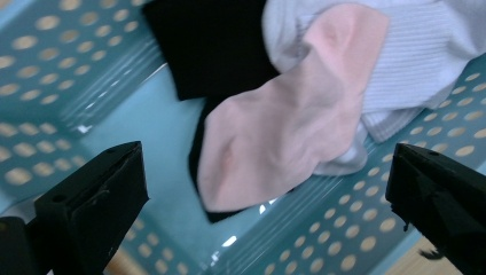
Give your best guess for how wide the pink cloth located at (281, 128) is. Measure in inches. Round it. 3 inches or so.
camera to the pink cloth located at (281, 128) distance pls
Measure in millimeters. Roughly 165 millimeters.
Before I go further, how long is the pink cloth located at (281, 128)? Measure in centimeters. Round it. It measures roughly 16 centimeters.
